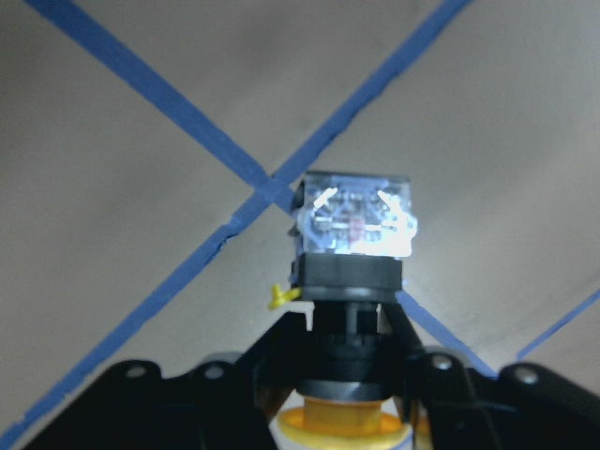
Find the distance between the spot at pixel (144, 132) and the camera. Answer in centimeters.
16.7 cm
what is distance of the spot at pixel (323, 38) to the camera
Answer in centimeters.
16.8 cm
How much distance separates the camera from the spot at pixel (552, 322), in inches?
12.2 in
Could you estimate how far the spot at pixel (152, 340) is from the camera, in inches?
8.6 in
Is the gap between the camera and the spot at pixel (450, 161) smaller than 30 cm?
yes
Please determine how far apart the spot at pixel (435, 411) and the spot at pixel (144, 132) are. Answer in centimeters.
13.9 cm
